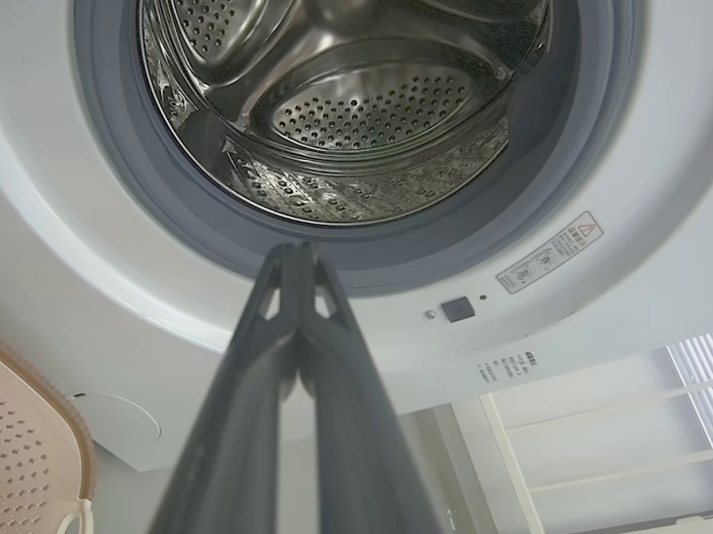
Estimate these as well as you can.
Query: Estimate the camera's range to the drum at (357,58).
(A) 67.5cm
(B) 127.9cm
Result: (A) 67.5cm
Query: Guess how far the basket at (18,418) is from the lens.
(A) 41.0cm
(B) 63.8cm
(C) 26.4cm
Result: (A) 41.0cm
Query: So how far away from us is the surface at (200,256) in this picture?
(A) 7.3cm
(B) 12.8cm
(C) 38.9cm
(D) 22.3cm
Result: (C) 38.9cm
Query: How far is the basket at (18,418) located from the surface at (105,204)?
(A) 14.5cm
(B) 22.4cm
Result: (B) 22.4cm
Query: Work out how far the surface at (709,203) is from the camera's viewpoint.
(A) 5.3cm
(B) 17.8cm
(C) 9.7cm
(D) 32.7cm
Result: (D) 32.7cm
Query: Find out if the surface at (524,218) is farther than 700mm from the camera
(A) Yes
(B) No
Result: (B) No
